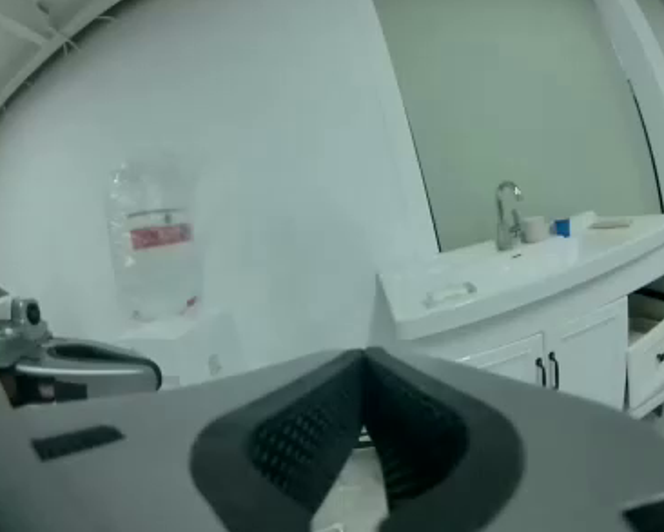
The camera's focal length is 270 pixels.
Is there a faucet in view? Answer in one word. Yes
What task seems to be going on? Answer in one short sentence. A gripper is being used near a sink, but the exact task isn't clear.
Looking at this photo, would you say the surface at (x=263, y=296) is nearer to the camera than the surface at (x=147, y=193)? Nope.
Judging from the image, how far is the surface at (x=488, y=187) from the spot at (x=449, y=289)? Approx. 28.7 in.
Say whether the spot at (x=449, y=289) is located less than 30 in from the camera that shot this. Yep.
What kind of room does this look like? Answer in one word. Bathroom
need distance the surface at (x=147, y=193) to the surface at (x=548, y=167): Approx. 64.5 in.
